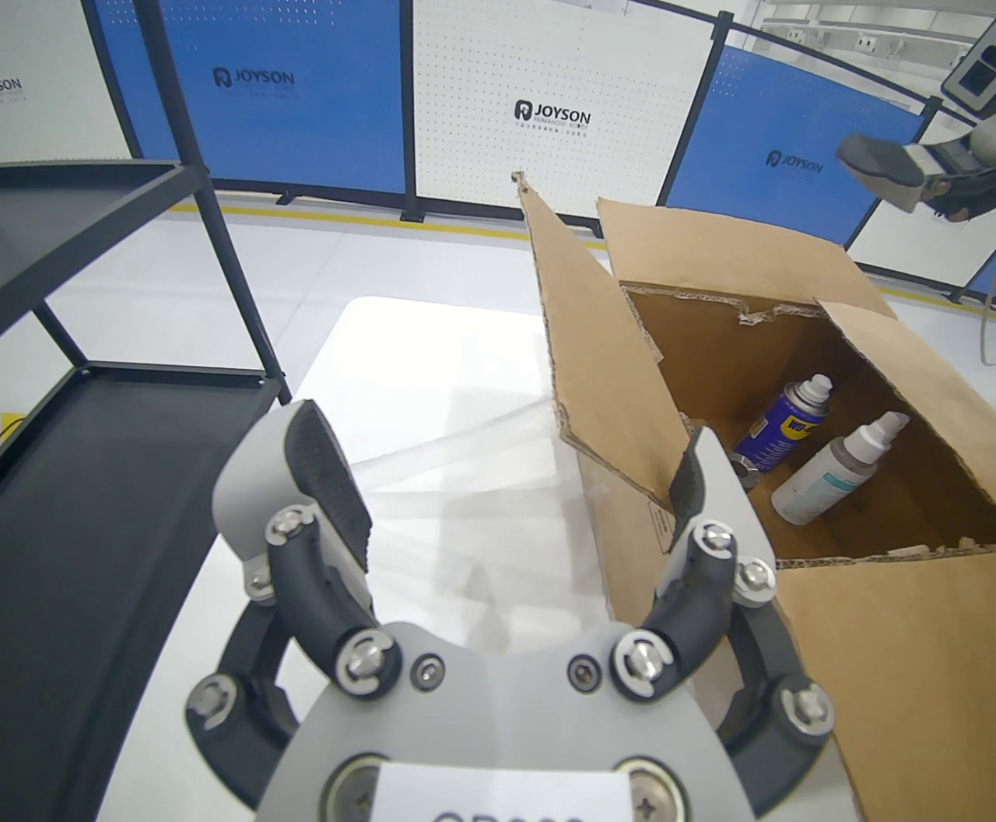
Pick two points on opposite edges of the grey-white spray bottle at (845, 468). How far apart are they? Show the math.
Real size ≈ 4.0 cm
Edges: (826, 444), (859, 485)
Apparent size = √((859 - 826)² + (485 - 444)²) = 53 px
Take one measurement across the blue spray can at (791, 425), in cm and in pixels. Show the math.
Real size ≈ 4.1 cm
Edges: (769, 407), (805, 437)
Apparent size = √((805 - 769)² + (437 - 407)²) = 47 px
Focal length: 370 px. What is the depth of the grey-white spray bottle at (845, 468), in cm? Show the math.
Distance from the camera = focal length · real size / apparent size = 370 · 4.0 / 53 = 27.9 cm
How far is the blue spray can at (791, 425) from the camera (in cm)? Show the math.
Distance from the camera = focal length · real size / apparent size = 370 · 4.1 / 47 = 32.3 cm
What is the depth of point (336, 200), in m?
2.248
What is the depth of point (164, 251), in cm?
166.9
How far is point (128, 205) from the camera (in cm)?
34.5
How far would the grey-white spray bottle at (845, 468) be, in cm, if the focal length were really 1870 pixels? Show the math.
Distance from the camera = focal length · real size / apparent size = 1870 · 4.0 / 53 = 141.1 cm
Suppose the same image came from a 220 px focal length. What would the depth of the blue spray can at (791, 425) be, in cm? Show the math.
Distance from the camera = focal length · real size / apparent size = 220 · 4.1 / 47 = 19.2 cm
